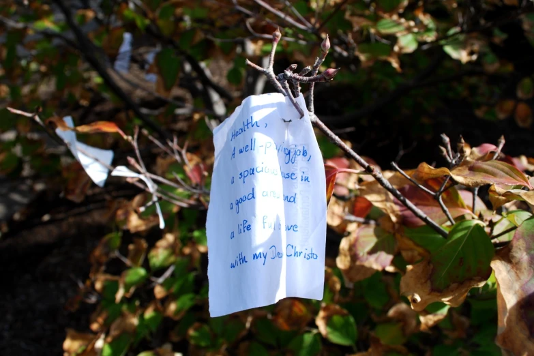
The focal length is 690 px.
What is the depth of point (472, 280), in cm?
45.8
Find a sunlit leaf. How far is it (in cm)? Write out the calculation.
Pixel: (451, 268)
Opposite edges: (410, 302), (487, 236)
Span in the image = √((487 - 410)² + (302 - 236)²) = 101 px
Actual span ≈ 6.9 cm
Distance = focal length · actual span / span in the image = 690 · 6.9 / 101 = 47.1 cm
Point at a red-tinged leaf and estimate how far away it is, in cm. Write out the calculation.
Pixel: (430, 206)
Opposite edges: (397, 206), (466, 206)
Span in the image = 466 - 397 = 69 px
Actual span ≈ 5.2 cm
Distance = focal length · actual span / span in the image = 690 · 5.2 / 69 = 52.0 cm
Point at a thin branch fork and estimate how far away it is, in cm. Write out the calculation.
Pixel: (332, 135)
Opposite edges: (271, 51), (445, 237)
Span in the image = √((445 - 271)² + (237 - 51)²) = 255 px
Actual span ≈ 16.9 cm
Distance = focal length · actual span / span in the image = 690 · 16.9 / 255 = 45.7 cm
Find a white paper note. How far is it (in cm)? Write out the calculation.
Pixel: (265, 208)
Opposite edges: (259, 306), (271, 93)
Span in the image = √((271 - 259)² + (306 - 93)²) = 213 px
Actual span ≈ 13.6 cm
Distance = focal length · actual span / span in the image = 690 · 13.6 / 213 = 44.1 cm
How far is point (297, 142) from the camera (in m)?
0.447
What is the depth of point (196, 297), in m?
0.707
